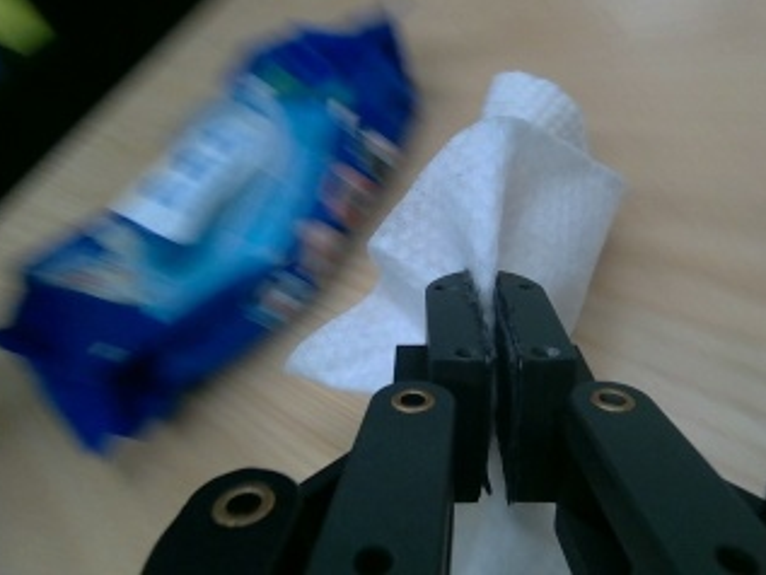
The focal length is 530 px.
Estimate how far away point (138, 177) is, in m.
0.334
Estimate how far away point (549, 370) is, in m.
0.075
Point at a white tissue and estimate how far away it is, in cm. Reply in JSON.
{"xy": [506, 206], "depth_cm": 12.0}
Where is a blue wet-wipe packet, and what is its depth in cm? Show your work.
Pixel: (194, 266)
Opposite edges: (48, 395), (402, 63)
Size in pixels = √((402 − 48)² + (395 − 63)²) = 485 px
Actual size ≈ 17.9 cm
Depth = focal length × actual size ÷ size in pixels = 530 × 17.9 ÷ 485 = 19.6 cm
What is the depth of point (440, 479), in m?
0.056
